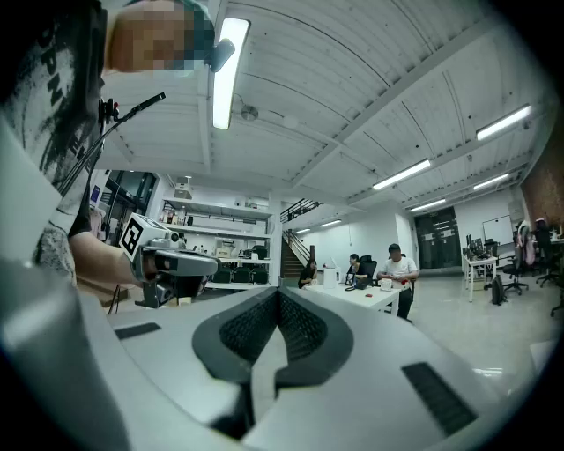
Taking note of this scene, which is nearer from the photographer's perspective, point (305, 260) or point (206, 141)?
point (206, 141)

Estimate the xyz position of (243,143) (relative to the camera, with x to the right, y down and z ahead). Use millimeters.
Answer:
(-646, -1366, 2014)

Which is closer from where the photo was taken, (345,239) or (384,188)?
(384,188)

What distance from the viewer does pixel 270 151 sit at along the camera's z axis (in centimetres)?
221.6

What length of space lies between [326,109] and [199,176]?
9.147ft

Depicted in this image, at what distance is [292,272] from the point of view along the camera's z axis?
5029 mm

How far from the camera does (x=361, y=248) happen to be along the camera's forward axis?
451.8cm

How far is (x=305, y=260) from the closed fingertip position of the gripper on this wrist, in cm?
570.3

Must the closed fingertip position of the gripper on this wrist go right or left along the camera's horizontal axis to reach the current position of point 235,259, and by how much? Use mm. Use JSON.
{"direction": "left", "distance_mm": 694}

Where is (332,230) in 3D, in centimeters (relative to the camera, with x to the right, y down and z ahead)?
(238.5, 32.5, 598.8)

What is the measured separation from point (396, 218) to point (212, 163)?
17.683 feet

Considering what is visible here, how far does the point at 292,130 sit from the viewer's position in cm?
176.3

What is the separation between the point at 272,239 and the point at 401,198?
14.511 ft

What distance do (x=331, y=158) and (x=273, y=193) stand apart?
4.718 feet

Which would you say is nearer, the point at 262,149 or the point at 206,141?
the point at 206,141

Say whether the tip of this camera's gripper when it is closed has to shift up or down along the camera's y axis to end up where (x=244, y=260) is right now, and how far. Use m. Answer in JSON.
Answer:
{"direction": "down", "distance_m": 0.526}

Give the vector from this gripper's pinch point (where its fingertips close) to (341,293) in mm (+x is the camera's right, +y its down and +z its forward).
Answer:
(562, 602, 985)

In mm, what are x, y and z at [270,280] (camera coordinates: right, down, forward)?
(-228, 1125, 2488)

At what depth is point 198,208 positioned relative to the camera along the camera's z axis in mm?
2161

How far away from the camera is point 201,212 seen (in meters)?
2.453

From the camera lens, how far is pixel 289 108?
142.6 centimetres

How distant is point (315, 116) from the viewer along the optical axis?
4.960ft

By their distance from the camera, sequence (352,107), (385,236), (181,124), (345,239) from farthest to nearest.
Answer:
(345,239)
(385,236)
(181,124)
(352,107)

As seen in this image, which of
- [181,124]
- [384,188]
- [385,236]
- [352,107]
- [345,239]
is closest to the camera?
[352,107]

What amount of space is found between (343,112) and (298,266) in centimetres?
506.7

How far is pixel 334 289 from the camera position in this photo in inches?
50.22

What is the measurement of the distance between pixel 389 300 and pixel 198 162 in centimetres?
365.6
